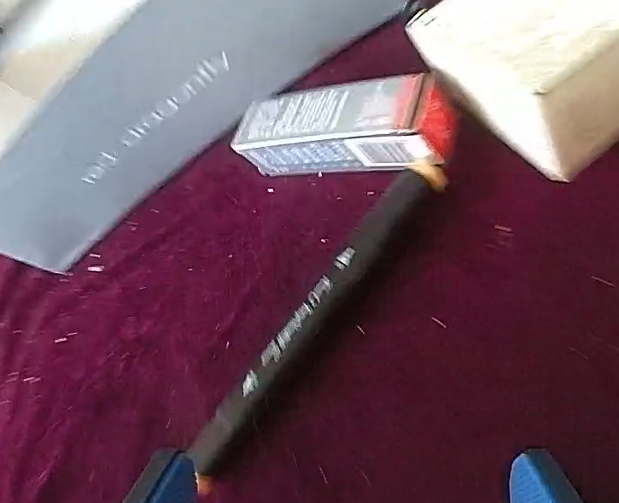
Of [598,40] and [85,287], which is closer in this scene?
[598,40]

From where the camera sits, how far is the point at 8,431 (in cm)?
31.7

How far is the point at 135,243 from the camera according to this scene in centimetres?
31.1

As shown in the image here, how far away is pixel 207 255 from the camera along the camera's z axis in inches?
10.39

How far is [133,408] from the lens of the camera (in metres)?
0.244

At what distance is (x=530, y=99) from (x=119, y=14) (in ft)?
1.134

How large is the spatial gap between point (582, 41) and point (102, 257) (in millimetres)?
297

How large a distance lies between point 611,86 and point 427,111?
0.068 meters

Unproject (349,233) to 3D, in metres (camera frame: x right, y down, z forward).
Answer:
(0.016, -0.007, 0.216)

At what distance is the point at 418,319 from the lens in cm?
17.8

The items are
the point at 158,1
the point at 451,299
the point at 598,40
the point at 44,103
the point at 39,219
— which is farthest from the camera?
the point at 39,219

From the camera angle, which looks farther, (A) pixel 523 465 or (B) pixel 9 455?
(B) pixel 9 455

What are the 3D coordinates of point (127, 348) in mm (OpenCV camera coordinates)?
(-99, 50, 270)

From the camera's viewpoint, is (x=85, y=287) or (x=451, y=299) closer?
(x=451, y=299)

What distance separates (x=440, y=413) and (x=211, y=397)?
0.340 feet

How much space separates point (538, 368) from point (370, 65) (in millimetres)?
177

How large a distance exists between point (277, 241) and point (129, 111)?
4.27 inches

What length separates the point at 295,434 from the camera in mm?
184

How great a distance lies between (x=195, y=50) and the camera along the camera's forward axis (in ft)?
0.795

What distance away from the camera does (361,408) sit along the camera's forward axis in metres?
0.174

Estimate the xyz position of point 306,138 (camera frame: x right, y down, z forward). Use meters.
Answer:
(-0.002, -0.048, 0.222)

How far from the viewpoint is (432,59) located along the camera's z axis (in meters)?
0.195

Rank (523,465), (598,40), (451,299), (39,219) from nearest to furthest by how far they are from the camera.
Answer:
(523,465), (598,40), (451,299), (39,219)
